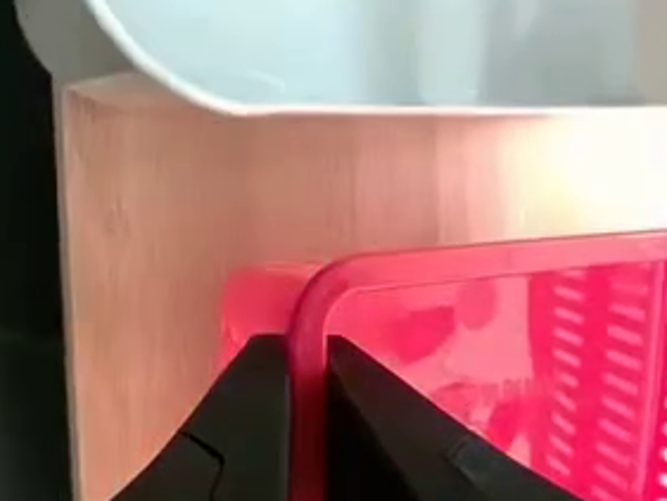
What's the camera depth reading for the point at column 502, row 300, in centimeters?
18.5

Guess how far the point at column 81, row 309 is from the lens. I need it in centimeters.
16.7

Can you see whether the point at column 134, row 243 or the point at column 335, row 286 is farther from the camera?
point at column 134, row 243

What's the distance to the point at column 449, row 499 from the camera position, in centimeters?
6.4

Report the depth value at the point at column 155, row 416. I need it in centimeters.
17.5

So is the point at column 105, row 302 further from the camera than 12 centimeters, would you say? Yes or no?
Yes

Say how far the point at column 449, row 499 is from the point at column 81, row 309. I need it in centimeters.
12.2

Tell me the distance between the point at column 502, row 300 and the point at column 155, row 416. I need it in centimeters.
8.4

